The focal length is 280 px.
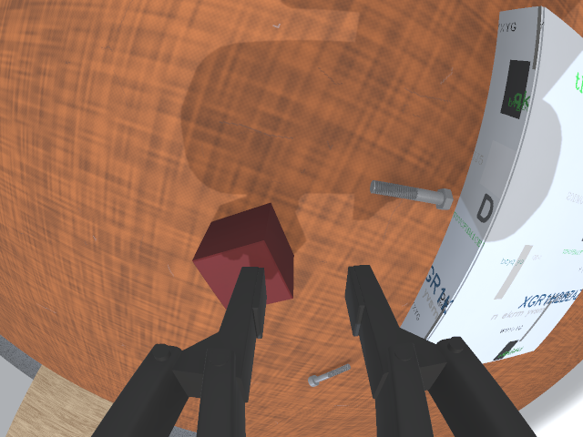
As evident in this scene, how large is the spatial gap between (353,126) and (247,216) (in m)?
0.059

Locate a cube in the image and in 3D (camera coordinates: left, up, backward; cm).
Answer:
(247, 248), at (1.6, -1.1, -9.8)

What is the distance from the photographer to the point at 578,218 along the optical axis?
0.092m

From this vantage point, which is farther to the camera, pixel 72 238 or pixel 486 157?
pixel 72 238

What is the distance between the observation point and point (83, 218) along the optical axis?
0.130m

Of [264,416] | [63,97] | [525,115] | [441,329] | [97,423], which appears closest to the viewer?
[525,115]

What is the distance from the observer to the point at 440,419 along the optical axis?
0.297 m

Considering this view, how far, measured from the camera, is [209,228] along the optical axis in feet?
0.402

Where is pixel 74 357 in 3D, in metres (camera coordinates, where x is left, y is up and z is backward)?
(0.258, -0.165, -0.227)

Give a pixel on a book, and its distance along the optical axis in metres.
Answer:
(516, 201), 0.089 metres

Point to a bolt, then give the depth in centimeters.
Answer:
[414,194], 11.3 centimeters

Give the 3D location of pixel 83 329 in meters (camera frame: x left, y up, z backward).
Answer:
(0.192, -0.102, -0.190)

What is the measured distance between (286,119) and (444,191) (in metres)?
0.078

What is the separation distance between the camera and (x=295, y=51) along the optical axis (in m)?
0.092

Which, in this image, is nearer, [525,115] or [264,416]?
[525,115]

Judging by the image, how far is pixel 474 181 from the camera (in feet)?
0.356

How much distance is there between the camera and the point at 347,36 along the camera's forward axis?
0.088 meters

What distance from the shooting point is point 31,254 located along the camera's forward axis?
0.148 meters

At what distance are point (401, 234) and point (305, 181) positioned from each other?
0.056m

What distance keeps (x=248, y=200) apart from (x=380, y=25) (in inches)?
3.72
